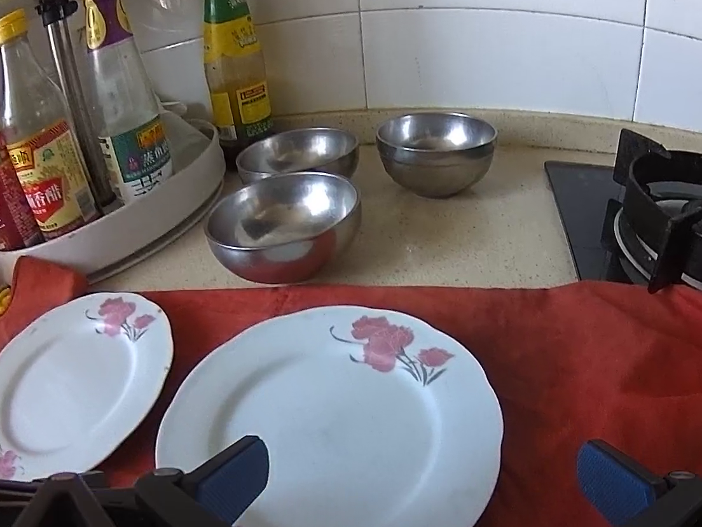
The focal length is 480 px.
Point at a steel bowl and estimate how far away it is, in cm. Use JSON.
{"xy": [435, 155], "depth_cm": 37.1}
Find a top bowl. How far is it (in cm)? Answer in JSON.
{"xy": [300, 149], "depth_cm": 43.4}
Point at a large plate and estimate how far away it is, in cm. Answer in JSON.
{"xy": [378, 419], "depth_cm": 23.8}
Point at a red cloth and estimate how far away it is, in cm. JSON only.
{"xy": [667, 377], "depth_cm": 23.4}
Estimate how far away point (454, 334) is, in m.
0.287
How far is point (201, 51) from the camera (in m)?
0.473
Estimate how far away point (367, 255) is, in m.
0.364
